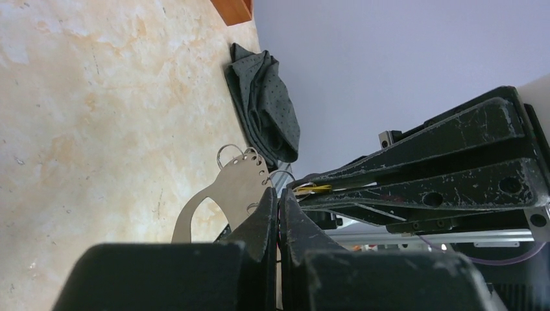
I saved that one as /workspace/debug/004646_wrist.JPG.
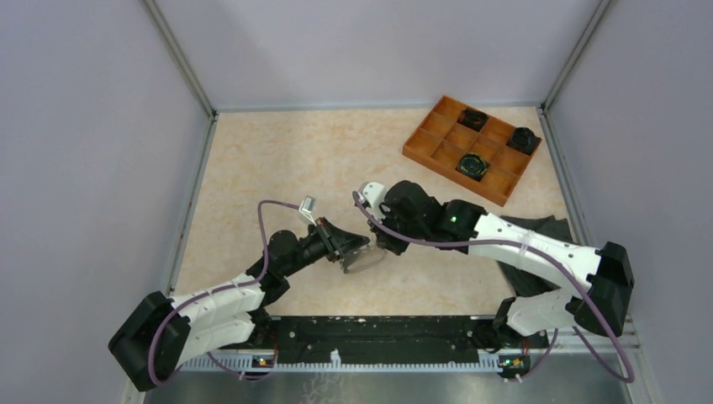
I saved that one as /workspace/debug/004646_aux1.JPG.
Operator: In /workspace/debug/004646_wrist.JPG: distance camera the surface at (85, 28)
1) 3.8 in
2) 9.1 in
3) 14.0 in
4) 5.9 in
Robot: 2
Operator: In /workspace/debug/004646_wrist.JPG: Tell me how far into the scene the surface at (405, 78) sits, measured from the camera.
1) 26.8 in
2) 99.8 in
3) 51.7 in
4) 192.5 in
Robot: 1
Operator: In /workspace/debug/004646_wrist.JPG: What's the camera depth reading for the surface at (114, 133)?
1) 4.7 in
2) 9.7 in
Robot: 2
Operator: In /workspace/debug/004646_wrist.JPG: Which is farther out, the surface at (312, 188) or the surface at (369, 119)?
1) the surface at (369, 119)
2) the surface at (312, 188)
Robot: 1
